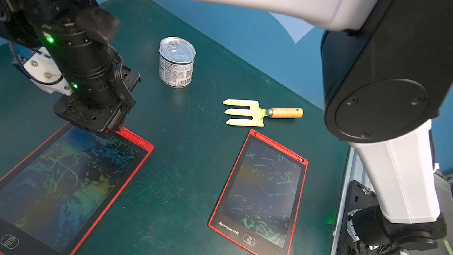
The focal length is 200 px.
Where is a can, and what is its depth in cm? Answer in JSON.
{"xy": [177, 51], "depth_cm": 39.6}
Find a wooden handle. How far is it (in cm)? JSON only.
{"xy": [281, 113], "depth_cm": 45.9}
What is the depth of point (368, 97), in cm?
13.2
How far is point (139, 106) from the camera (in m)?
0.385
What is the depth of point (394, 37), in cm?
10.5
